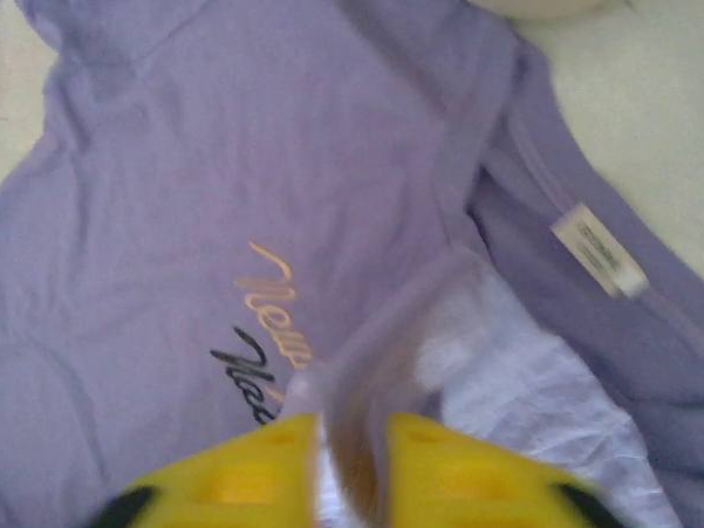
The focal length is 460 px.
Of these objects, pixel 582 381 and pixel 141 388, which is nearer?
pixel 582 381

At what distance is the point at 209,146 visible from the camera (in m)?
0.27

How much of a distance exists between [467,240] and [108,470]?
0.34 m

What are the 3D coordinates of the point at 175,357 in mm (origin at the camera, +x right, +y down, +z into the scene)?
(-121, 64, 313)

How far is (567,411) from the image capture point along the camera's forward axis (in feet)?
0.66

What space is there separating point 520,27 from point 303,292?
0.551ft

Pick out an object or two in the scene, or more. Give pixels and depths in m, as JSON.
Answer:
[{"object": "T-shirt", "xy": [185, 158], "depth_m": 0.279}]

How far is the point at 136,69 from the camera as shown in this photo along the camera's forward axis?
281mm

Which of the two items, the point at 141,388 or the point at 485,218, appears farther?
the point at 141,388

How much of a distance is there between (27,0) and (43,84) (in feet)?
0.18

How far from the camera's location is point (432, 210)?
22.6 centimetres

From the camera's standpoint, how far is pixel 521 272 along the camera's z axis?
8.48 inches

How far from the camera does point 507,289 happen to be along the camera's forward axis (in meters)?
0.21

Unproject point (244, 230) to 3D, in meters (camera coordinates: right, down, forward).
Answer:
(-0.064, -0.020, 0.272)

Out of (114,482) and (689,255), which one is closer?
(689,255)

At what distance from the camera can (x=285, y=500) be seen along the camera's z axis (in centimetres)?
6.0

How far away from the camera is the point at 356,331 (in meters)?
0.26

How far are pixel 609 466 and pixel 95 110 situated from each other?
0.36 meters
